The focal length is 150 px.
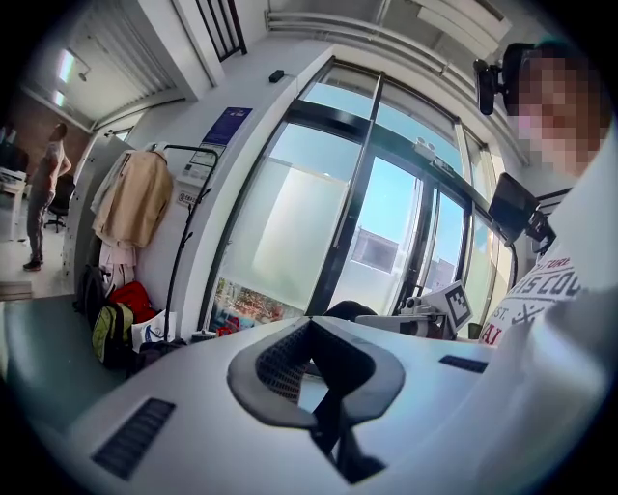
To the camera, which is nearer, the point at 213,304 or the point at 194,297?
the point at 194,297

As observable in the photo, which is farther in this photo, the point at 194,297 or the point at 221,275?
the point at 221,275

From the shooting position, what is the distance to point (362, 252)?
1322mm

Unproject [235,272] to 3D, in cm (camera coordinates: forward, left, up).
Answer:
(133.6, 73.2, -24.1)

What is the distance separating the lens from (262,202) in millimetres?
1362

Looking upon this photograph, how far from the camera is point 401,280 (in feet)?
4.27

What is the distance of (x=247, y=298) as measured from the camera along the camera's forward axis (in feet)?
4.40

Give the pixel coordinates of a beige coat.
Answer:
[134, 198]

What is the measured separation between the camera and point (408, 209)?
1.35 meters

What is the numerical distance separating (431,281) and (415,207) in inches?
32.38

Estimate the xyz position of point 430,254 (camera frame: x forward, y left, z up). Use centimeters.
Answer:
(130.2, -128.2, -7.6)

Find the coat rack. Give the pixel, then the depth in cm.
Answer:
(178, 256), 73.9 cm

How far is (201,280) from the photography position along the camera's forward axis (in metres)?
1.12

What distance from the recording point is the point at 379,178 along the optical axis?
1.35 meters

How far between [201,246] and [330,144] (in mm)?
1618

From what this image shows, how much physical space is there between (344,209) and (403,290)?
984mm

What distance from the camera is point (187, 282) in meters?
0.94

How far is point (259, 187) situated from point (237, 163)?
0.35 meters
